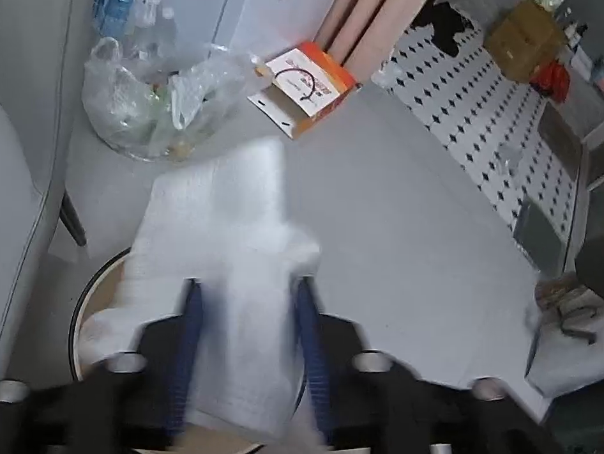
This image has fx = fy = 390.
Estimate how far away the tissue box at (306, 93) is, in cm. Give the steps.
True size ≈ 21.9 cm
Edges: (271, 60), (328, 113)
Size in pixels = √((328 − 271)² + (113 − 60)²) = 78 px
Depth = focal length × true size ÷ size in pixels = 390 × 21.9 ÷ 78 = 109.5 cm
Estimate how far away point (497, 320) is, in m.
1.021
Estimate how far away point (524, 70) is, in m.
1.804
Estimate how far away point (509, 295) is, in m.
1.081
